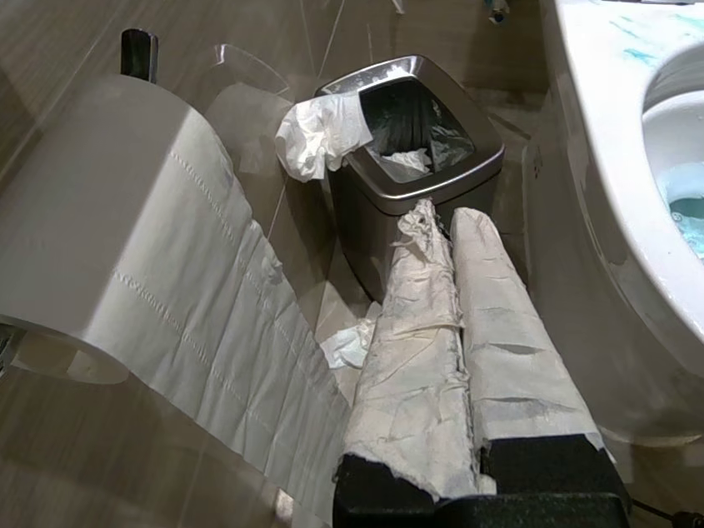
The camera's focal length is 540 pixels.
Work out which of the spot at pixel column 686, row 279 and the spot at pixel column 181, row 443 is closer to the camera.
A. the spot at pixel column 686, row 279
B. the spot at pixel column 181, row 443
A
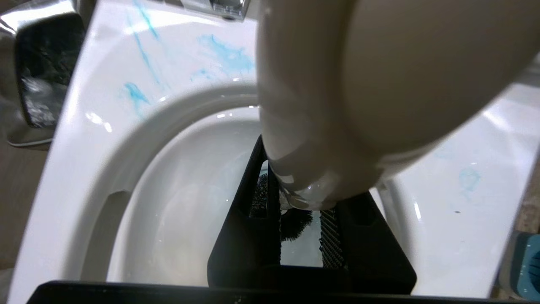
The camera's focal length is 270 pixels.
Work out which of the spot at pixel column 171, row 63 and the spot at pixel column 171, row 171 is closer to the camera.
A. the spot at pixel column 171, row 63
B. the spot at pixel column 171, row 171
A
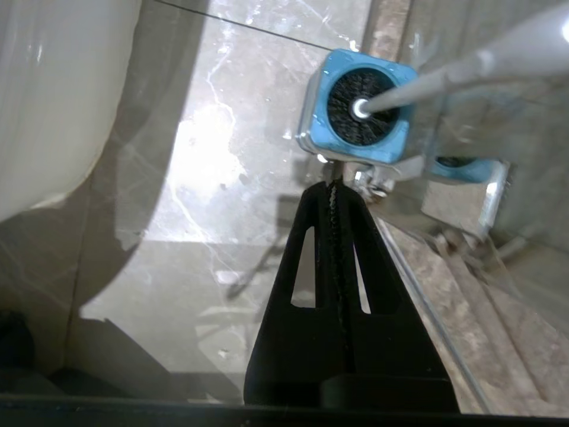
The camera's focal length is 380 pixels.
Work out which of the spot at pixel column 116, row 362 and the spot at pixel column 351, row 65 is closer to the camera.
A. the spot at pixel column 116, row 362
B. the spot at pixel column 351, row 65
B
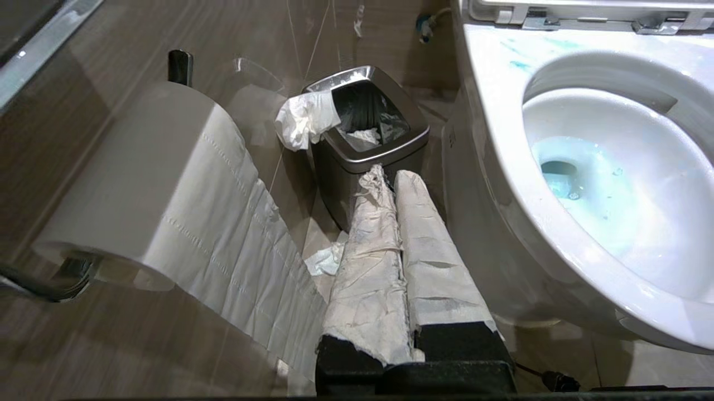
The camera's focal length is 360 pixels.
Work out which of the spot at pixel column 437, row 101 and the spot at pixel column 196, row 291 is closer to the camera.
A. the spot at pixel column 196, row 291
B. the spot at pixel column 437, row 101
A
